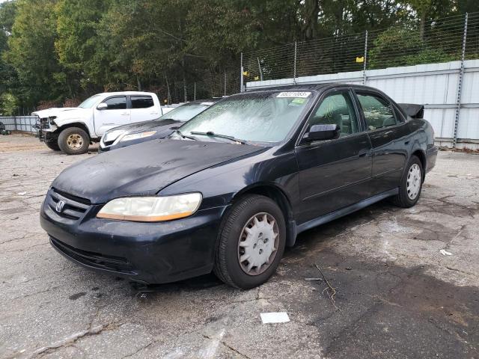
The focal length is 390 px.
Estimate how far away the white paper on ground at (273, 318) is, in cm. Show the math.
Edges: (260, 318), (289, 317)
Real size ~ 19.0 cm
Apparent size = sqrt((289 - 260)**2 + (318 - 317)**2) = 29 px
Distance = focal length * real size / apparent size = 390 * 19.0 / 29 = 255.5 cm
